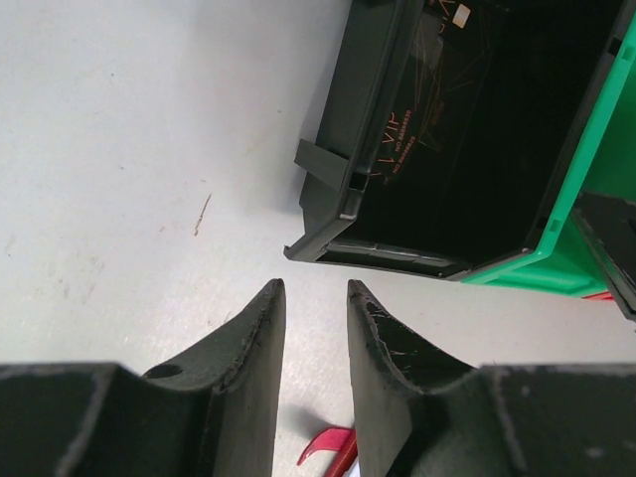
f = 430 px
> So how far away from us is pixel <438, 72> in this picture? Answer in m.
Looks like 0.256 m.
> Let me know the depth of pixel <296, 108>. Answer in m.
0.240 m, roughly.
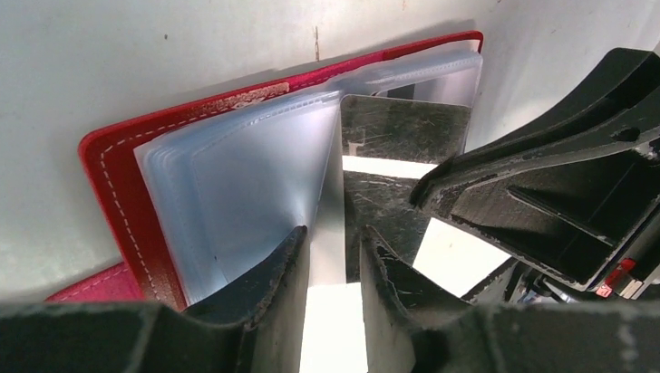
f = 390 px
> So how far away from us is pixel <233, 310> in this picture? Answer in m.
Looks like 0.073 m.
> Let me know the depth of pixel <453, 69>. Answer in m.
0.149 m, roughly.
